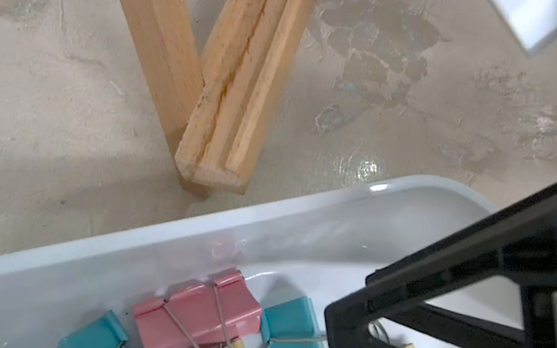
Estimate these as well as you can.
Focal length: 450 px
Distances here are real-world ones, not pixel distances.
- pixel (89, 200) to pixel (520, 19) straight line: 17.5 centimeters.
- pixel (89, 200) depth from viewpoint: 20.4 centimeters.
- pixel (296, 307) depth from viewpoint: 20.7 centimeters.
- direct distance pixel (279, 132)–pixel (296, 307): 8.7 centimeters.
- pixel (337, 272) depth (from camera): 22.5 centimeters.
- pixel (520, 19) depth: 11.1 centimeters.
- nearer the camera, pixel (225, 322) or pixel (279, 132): Pixel (225, 322).
